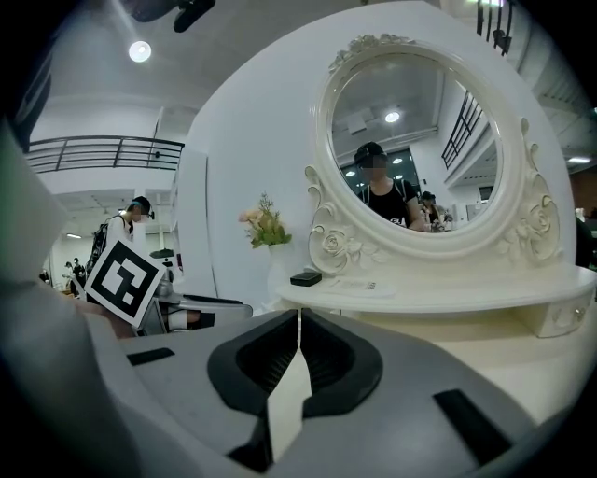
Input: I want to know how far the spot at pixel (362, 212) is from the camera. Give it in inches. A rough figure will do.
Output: 12 inches
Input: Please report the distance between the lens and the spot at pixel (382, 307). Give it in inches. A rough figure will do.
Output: 7 inches
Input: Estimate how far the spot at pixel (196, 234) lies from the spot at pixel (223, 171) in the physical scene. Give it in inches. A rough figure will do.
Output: 22 inches
